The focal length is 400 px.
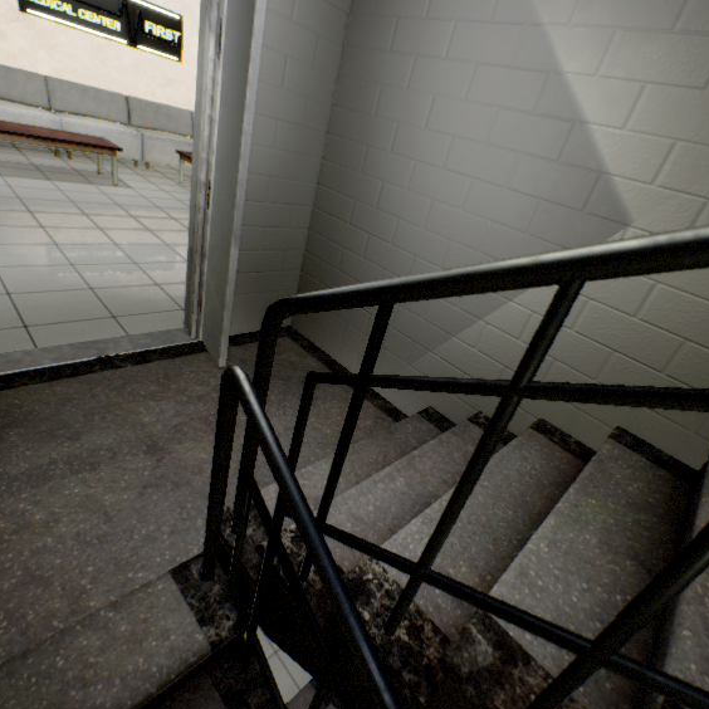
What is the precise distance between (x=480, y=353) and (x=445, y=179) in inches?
39.2

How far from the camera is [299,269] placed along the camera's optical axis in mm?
3234

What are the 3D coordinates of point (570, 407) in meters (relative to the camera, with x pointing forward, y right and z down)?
(1.99, 1.08, 0.27)

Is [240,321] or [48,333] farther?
[240,321]

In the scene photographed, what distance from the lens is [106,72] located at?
283 inches

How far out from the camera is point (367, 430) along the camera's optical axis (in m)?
2.50

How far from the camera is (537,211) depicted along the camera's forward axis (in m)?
1.93

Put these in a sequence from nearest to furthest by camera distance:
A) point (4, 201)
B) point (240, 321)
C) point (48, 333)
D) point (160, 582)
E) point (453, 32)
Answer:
point (160, 582)
point (453, 32)
point (48, 333)
point (240, 321)
point (4, 201)

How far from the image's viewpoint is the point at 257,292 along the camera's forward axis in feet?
10.0

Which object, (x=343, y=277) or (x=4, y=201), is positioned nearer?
(x=343, y=277)

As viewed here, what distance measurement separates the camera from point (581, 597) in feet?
3.32

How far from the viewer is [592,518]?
127 cm

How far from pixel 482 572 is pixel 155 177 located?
8.06m

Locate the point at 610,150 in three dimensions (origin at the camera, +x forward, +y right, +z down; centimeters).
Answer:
(168, 108, -86)

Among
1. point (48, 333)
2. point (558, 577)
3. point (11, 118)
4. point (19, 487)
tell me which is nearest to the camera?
point (558, 577)

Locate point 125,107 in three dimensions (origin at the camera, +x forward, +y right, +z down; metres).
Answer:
(7.42, -4.21, -4.55)

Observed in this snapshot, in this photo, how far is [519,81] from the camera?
187 centimetres

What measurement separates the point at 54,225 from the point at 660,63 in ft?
16.3

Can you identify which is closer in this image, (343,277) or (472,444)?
(472,444)

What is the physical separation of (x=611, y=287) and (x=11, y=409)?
9.43 feet

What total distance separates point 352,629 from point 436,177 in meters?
2.16

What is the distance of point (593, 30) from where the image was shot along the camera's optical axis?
5.39ft

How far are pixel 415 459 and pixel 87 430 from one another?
5.22 feet
